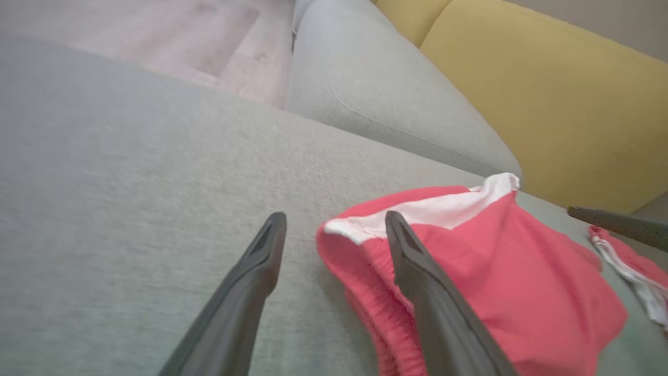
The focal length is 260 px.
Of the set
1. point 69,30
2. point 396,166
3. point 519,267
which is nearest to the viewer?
point 519,267

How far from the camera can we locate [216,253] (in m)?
0.130

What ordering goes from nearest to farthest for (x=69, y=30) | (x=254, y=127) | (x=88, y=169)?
(x=88, y=169)
(x=254, y=127)
(x=69, y=30)

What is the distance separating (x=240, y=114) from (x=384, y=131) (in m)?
0.301

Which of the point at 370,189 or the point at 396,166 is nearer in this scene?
the point at 370,189

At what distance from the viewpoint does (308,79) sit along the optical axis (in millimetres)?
570

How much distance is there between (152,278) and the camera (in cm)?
11.1

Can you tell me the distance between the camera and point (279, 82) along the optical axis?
1.160m

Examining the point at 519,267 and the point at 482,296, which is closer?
the point at 482,296

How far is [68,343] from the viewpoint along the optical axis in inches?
3.39

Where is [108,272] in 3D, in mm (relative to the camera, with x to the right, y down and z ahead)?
(-96, 31, 106)

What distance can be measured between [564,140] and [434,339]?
0.781m

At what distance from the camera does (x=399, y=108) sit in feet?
1.625

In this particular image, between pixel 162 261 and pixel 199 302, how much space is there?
0.027 meters

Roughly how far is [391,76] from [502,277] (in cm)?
53.3

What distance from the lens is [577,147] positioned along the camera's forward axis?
57.4 centimetres

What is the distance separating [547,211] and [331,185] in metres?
0.385

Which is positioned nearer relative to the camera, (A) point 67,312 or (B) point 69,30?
(A) point 67,312

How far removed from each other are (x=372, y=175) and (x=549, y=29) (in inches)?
36.12

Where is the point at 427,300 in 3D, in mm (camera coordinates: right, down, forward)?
(26, 28, 70)

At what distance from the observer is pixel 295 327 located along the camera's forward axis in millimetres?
120

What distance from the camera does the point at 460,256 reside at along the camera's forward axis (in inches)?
5.81

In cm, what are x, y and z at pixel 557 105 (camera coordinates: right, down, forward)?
(57.8, -24.3, 63.5)
